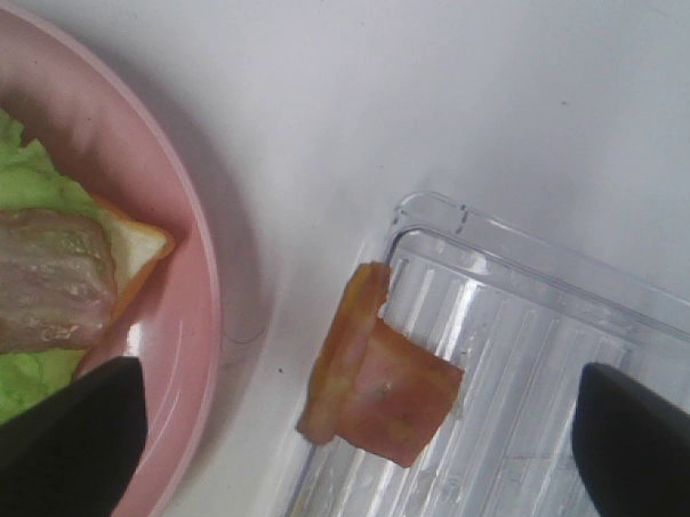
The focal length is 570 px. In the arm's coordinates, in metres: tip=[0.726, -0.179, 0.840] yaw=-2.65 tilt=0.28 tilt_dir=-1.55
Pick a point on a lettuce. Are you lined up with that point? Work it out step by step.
Lettuce: at (31, 183)
Going straight down, the gripper lands at: (355, 374)
Gap right in the image: about -0.091 m
Gap up in the image: about 0.044 m
Image right, in the arm's axes = (cos(yaw), sin(yaw)) = (cos(-2.65), sin(-2.65)) = (-0.882, -0.472)
Image up, in the arm's axes = (-sin(yaw), cos(yaw)) = (0.472, -0.882)
Move = gap right * image right + gap up * image up = -0.091 * (-0.882, -0.472) + 0.044 * (0.472, -0.882) = (0.101, 0.004) m
Target = tip + move = (0.726, -0.179) + (0.101, 0.004) = (0.827, -0.175) m
Length of the move = sqrt(0.101^2 + 0.004^2) = 0.101 m
Lined up (within 0.02 m)? 0.101 >= 0.02, so no
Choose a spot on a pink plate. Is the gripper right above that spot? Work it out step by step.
Pink plate: at (105, 142)
Going straight down, the gripper lands at: (355, 374)
Gap right in the image: about -0.075 m
Gap up in the image: about 0.058 m
Image right, in the arm's axes = (cos(yaw), sin(yaw)) = (cos(-2.65), sin(-2.65)) = (-0.882, -0.472)
Image up, in the arm's axes = (-sin(yaw), cos(yaw)) = (0.472, -0.882)
Move = gap right * image right + gap up * image up = -0.075 * (-0.882, -0.472) + 0.058 * (0.472, -0.882) = (0.094, -0.016) m
Target = tip + move = (0.726, -0.179) + (0.094, -0.016) = (0.820, -0.195) m
Length of the move = sqrt(0.094^2 + (-0.016)^2) = 0.095 m
Lined up (within 0.02 m)? 0.095 >= 0.02, so no
